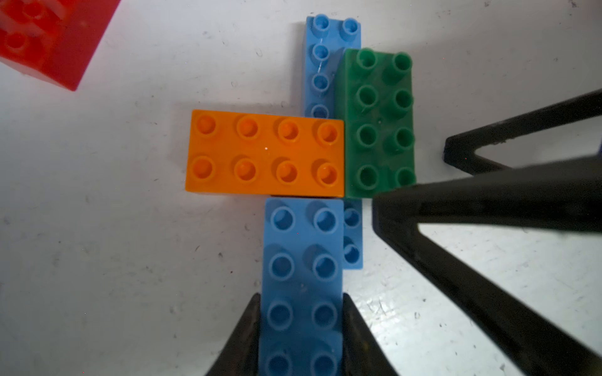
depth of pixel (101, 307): 11 cm
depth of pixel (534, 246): 14 cm
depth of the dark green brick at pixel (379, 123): 9 cm
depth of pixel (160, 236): 11 cm
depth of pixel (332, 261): 8 cm
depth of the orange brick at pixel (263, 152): 9 cm
